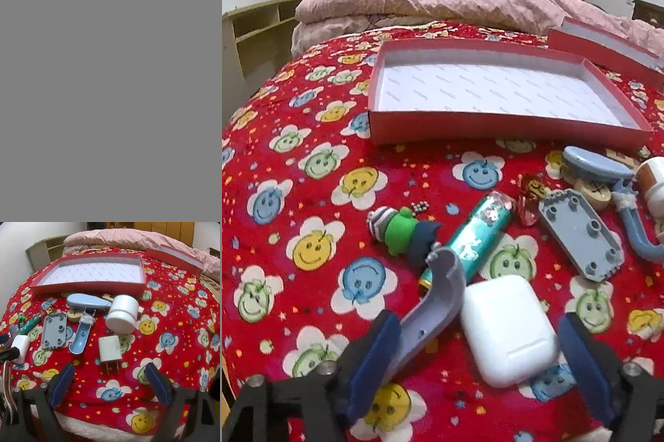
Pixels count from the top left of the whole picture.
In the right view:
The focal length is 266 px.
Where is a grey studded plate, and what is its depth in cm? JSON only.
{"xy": [581, 235], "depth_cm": 17.3}
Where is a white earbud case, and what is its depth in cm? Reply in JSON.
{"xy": [508, 331], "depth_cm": 12.2}
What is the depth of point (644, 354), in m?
0.127
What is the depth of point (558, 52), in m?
0.286
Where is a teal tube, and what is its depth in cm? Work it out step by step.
Pixel: (475, 240)
Edge pixels: (466, 223), (494, 244)
Span in pixels = √((494 − 466)² + (244 − 223)²) = 35 px
Physical span ≈ 2.1 cm
Depth = focal length × physical span / span in pixels = 266 × 2.1 / 35 = 16.0 cm
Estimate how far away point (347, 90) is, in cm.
22.5
